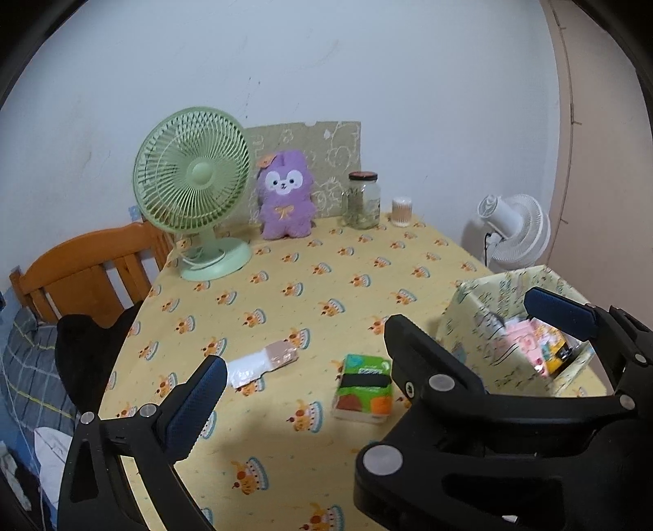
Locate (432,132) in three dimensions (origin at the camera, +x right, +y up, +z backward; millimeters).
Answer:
(321, 475, -629)

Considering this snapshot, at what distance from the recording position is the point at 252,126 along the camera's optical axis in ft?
1.715

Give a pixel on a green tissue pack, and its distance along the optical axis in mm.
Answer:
(363, 387), 235 mm

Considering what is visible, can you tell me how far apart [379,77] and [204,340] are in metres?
0.752

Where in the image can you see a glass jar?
(363, 200)

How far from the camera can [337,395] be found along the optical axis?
9.12 inches

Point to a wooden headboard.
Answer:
(89,266)

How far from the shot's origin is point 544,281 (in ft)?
0.904

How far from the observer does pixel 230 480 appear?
0.555 feet

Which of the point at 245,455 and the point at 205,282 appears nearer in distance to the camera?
the point at 245,455

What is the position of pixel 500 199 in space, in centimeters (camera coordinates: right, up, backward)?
(54.1, 27.5, -63.0)

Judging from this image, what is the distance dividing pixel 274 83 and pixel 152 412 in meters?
0.689

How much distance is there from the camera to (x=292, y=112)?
526 millimetres

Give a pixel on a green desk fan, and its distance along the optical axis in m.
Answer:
(191, 184), 0.319 m

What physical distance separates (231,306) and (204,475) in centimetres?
26.9

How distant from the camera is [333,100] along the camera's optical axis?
0.530m

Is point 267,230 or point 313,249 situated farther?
point 267,230

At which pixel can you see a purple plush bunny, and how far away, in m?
[285, 194], 0.550 m

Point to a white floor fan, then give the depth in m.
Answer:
[514,228], 0.655 m

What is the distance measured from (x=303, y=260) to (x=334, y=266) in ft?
0.229

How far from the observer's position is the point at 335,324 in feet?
1.142

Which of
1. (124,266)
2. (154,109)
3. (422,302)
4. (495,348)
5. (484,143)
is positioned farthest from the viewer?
(484,143)

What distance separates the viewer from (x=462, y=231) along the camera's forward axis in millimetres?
861
